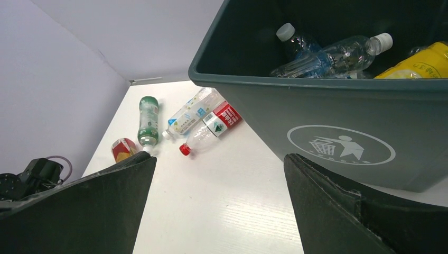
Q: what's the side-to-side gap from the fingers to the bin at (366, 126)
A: right by 150 mm
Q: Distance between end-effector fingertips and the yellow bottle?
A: 294 mm
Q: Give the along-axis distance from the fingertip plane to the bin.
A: 67 mm
